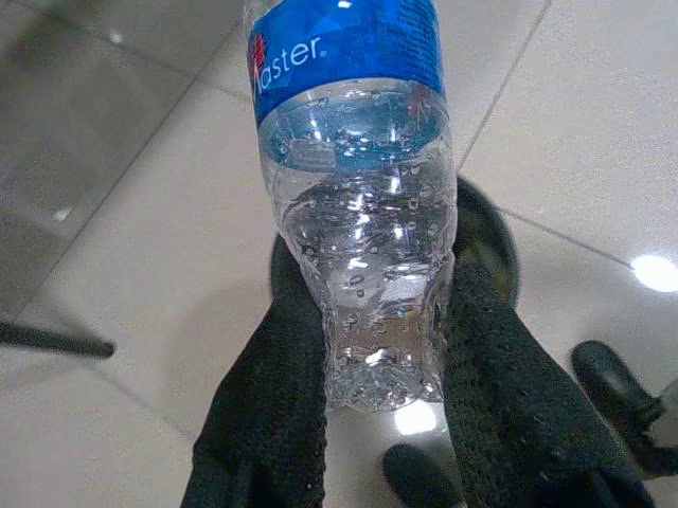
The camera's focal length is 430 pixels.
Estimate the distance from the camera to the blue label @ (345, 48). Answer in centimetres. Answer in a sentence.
The distance from the camera to the blue label @ (345, 48) is 8.7 cm.
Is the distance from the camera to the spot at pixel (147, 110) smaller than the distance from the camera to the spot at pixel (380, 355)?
No.
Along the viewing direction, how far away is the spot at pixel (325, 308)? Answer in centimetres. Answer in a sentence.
Relative to the camera, the spot at pixel (325, 308) sits at a depth of 9.1 cm.
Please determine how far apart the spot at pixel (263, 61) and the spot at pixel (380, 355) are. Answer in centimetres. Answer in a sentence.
In the real scene, the spot at pixel (263, 61) and the spot at pixel (380, 355) are separated by 7.0 cm, point to point.
